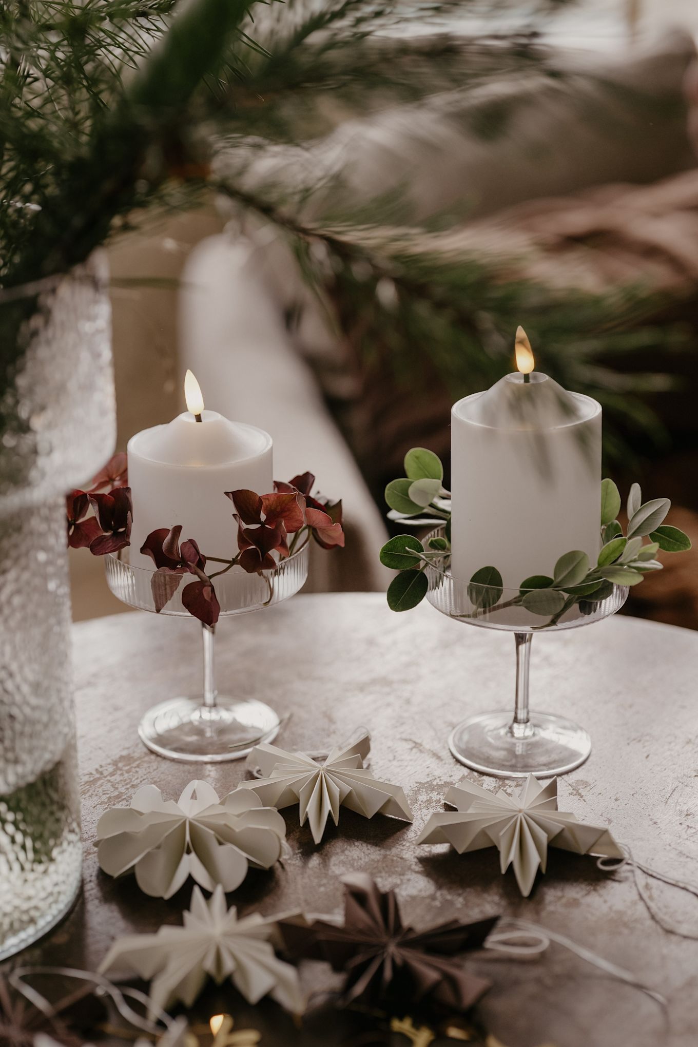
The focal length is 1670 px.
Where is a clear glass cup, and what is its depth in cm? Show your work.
Location: (523, 726)
Opposite edges: (442, 528), (536, 775)
Size in pixels = √((536 − 442)² + (775 − 528)²) = 264 px
True size ≈ 13.6 cm
Distance = focal length × true size / size in pixels = 1670 × 13.6 / 264 = 86.0 cm
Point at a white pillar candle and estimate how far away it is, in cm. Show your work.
Location: (524, 476)
Opposite edges: (510, 586), (522, 331)
Size in pixels = √((522 − 510)² + (586 − 331)²) = 255 px
True size ≈ 12.5 cm
Distance = focal length × true size / size in pixels = 1670 × 12.5 / 255 = 81.9 cm
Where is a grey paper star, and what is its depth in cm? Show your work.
Location: (515, 827)
Opposite edges: (431, 817), (618, 846)
Size in pixels = √((618 − 431)² + (846 − 817)²) = 189 px
True size ≈ 8.8 cm
Distance = focal length × true size / size in pixels = 1670 × 8.8 / 189 = 77.8 cm
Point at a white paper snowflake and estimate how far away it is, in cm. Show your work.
Location: (208, 956)
Opposite edges: (110, 952), (296, 971)
Size in pixels = √((296 − 110)² + (971 − 952)²) = 187 px
True size ≈ 7.7 cm
Distance = focal length × true size / size in pixels = 1670 × 7.7 / 187 = 68.8 cm
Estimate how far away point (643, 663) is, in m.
0.958
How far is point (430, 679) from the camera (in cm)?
95.0
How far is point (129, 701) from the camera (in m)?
0.935
